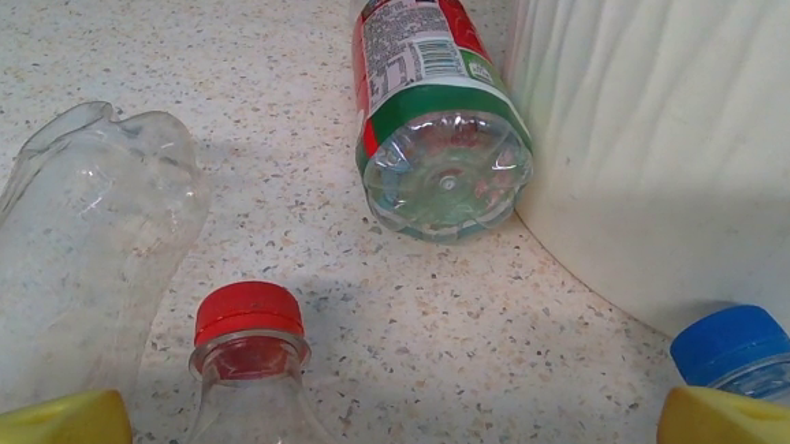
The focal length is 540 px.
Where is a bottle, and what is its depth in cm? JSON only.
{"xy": [444, 144], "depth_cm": 17.4}
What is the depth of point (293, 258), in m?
0.211
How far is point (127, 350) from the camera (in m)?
0.181
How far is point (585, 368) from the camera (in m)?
0.185
